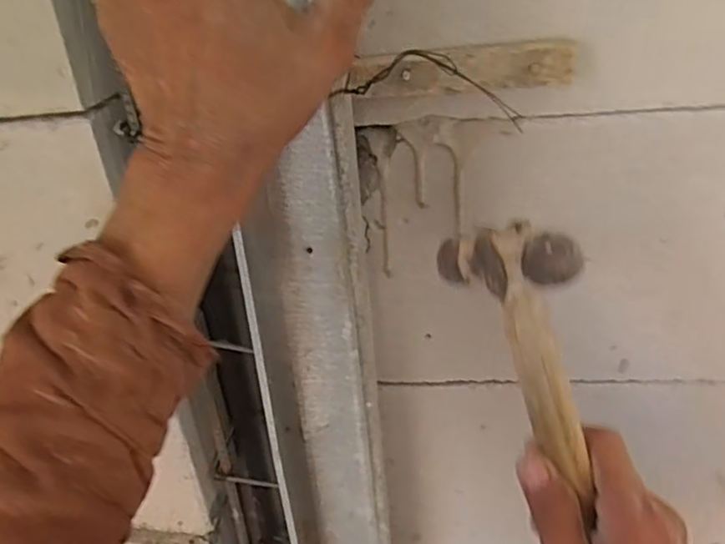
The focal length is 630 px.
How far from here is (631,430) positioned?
19.27 inches

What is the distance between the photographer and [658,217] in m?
0.399

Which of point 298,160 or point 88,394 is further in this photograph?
point 298,160

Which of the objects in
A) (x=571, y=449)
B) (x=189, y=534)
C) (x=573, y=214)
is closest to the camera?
(x=571, y=449)

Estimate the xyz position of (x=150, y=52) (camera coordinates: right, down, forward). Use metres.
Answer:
(-0.083, -0.086, 0.244)

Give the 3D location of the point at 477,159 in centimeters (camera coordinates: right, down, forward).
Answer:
(7.2, -7.0, 39.2)

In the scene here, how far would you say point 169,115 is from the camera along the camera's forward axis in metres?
0.251

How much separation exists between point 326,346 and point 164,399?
19.3cm

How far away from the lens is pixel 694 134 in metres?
0.370

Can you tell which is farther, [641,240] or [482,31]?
[641,240]

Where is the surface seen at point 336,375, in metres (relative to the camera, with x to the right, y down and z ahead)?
(-0.019, 0.077, 0.463)

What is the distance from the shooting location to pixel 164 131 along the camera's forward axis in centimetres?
25.5

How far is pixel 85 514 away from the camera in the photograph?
0.243 metres

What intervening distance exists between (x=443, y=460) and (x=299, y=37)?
1.224 ft

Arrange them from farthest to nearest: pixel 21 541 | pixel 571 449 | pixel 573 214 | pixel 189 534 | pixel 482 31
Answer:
1. pixel 189 534
2. pixel 573 214
3. pixel 482 31
4. pixel 571 449
5. pixel 21 541

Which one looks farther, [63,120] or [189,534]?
[189,534]

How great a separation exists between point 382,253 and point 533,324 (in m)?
0.165

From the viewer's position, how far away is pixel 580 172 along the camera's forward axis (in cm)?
38.9

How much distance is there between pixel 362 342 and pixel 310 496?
189 millimetres

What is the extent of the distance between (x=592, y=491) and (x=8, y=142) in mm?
417

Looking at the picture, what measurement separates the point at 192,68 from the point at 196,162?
3.6 centimetres

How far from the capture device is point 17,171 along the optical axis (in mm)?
431

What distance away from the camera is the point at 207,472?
0.584 m
